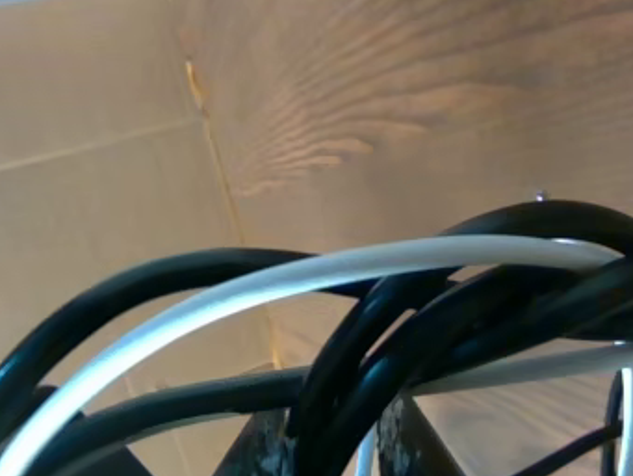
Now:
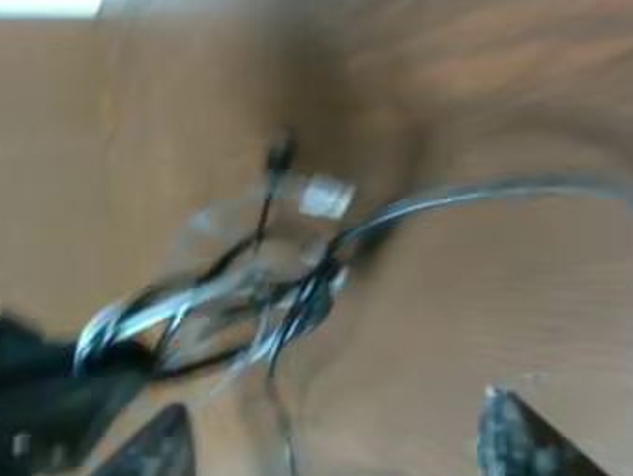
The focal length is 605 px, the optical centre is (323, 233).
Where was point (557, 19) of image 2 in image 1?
out of view
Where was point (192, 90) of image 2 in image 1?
[333, 22]
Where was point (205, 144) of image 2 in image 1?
[363, 91]
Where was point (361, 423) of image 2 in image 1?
out of view
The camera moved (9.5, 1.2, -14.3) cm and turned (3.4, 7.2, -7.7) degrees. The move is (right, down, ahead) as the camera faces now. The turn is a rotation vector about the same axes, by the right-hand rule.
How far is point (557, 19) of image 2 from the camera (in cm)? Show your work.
In image 1: out of view, so can't triangulate
Estimated depth ≈ 19.4 cm
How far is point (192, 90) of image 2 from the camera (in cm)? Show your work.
In image 1: (333, 22)
Lens distortion: small
Without the rotation = (333, 22) rotated by (-3.4, -7.2, 7.7) degrees = (283, 59)
Parallax in x = 283 - 192 = 91 px
Pixels from centre = 283 - 323 = -40 px
Depth = (focal length · move right - pixels from centre · move ahead) / parallax = (605 · 9.5 - (-40) · (-14.3)) / 91 = (5747.5 - 572) / 91 = 5175.5 / 91 = 56.9 cm
